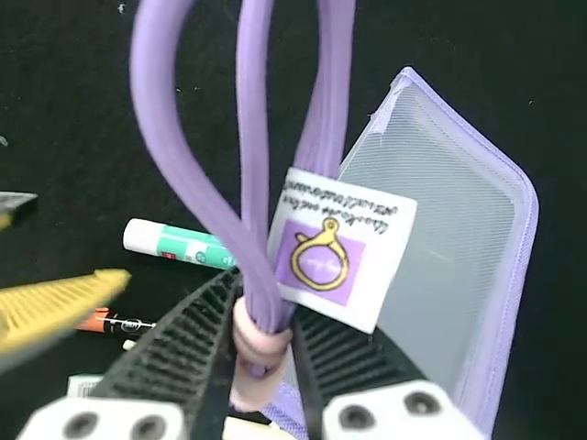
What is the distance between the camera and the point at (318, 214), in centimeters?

9.5

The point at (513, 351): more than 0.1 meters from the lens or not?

yep

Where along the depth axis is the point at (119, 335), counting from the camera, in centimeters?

25.3

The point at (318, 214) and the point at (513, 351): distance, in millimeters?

222

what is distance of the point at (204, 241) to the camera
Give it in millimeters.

249

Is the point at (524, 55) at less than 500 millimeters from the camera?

yep

